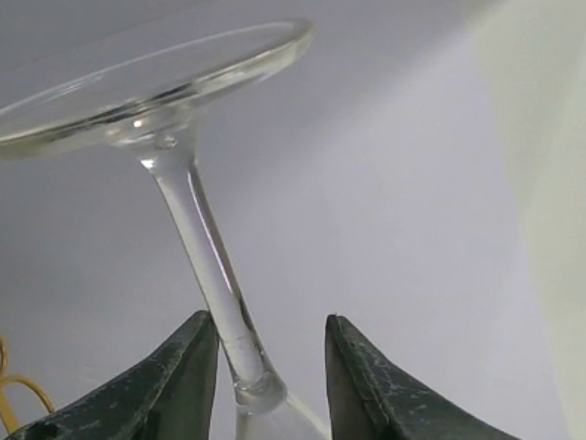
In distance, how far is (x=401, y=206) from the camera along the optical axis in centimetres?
84.9

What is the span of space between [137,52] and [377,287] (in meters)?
0.481

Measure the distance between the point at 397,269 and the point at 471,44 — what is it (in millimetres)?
339

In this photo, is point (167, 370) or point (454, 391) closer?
point (167, 370)

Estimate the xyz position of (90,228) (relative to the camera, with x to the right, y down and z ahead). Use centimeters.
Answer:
(-29.2, 1.3, 83.1)

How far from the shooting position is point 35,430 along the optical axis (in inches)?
3.21

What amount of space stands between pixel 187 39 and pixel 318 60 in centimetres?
18.9

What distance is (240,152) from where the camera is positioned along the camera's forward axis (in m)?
0.840

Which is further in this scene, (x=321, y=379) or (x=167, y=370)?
(x=321, y=379)

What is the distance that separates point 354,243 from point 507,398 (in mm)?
327

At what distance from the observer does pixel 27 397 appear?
82.4 centimetres

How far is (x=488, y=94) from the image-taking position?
0.883 metres

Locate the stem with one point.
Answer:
(203, 261)

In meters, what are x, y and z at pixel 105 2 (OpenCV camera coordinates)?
(-0.241, -0.278, 0.752)

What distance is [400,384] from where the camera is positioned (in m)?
0.110

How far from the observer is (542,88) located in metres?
0.895

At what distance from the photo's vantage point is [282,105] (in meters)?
0.841
